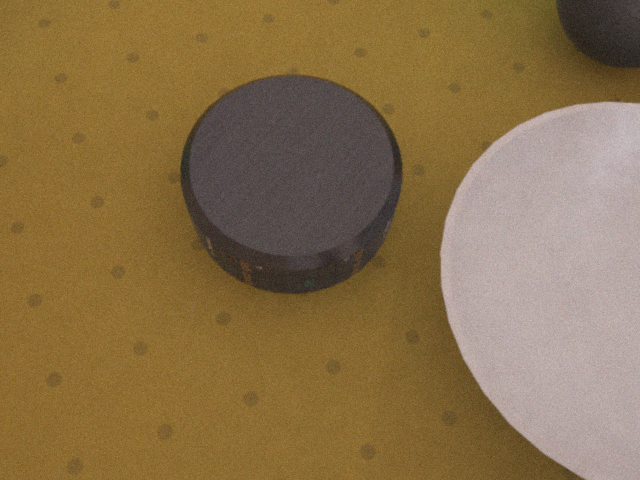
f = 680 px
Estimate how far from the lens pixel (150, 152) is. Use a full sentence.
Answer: From where the picture was taken, pixel (150, 152) is about 294 mm away.
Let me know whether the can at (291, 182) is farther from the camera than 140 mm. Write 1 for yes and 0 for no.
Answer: 1
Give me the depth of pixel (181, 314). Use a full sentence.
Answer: Measured from the camera, pixel (181, 314) is 266 mm away.
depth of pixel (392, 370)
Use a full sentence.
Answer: Measured from the camera, pixel (392, 370) is 260 mm away.
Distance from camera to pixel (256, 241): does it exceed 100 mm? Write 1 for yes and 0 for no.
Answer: 1
